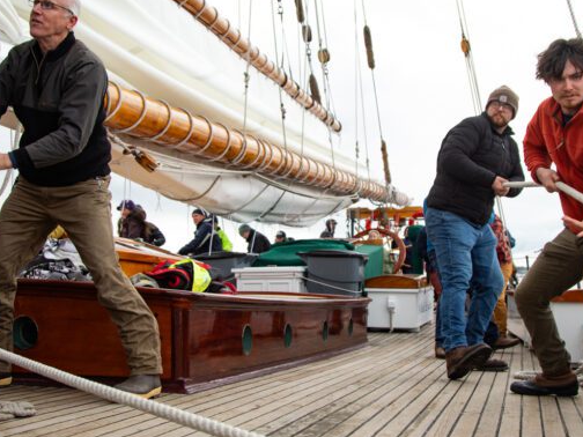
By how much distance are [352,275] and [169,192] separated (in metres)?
1.65

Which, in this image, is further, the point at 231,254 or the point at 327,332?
the point at 231,254

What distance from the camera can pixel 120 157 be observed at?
188 inches

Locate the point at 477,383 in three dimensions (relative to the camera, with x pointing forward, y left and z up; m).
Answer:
(3.32, -0.85, -0.75)

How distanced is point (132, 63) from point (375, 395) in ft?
7.98

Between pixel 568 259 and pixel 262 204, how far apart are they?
4389 millimetres

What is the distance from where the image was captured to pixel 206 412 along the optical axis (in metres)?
2.44

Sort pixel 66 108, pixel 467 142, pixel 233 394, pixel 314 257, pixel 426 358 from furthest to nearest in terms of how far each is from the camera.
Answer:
pixel 314 257, pixel 426 358, pixel 467 142, pixel 233 394, pixel 66 108

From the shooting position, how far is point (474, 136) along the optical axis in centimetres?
372

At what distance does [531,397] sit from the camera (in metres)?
2.91

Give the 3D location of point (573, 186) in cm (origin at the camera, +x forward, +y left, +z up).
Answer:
(276, -109, 12)

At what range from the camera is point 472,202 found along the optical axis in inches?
144

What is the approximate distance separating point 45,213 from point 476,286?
2.51 meters

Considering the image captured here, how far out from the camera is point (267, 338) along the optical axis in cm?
365

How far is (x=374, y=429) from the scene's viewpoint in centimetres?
221

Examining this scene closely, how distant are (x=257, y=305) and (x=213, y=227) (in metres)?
3.53

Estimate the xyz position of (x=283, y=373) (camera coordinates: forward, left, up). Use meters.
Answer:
(3.60, 0.03, -0.76)

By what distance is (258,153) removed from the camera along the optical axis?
5.53m

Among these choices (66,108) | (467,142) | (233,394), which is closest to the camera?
(66,108)

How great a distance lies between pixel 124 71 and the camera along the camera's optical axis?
4.26 m

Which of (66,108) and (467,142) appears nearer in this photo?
(66,108)

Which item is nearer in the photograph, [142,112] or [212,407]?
[212,407]

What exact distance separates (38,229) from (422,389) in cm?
169
